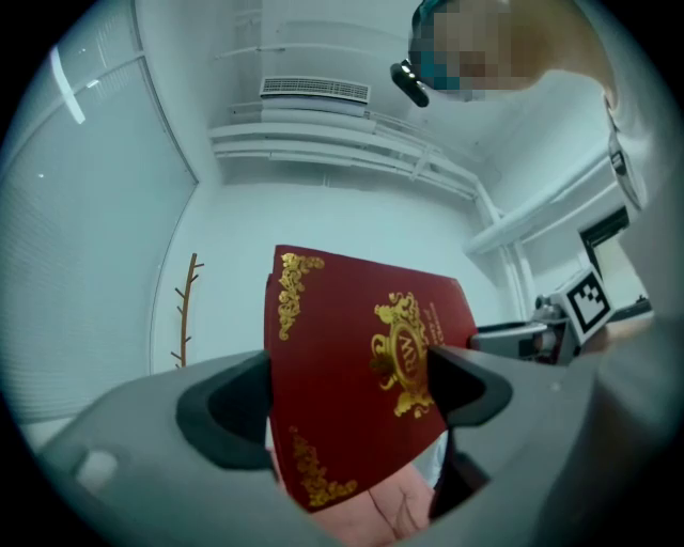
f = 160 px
> Give me the depth of the spot at pixel <323, 143>. Answer in centimetres. Answer in JSON.
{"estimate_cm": 118}
> what is distance of the spot at pixel <230, 352> to the camera
Answer in centimetres. Answer in JSON.
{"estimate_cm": 89}
> Taking 60 centimeters as the threshold, is the spot at pixel <466, 295> beyond it from the camera? Answer in JSON.
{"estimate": true}
> Find the depth of the spot at pixel <222, 185>. Answer in centimetres. Answer in JSON.
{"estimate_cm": 129}
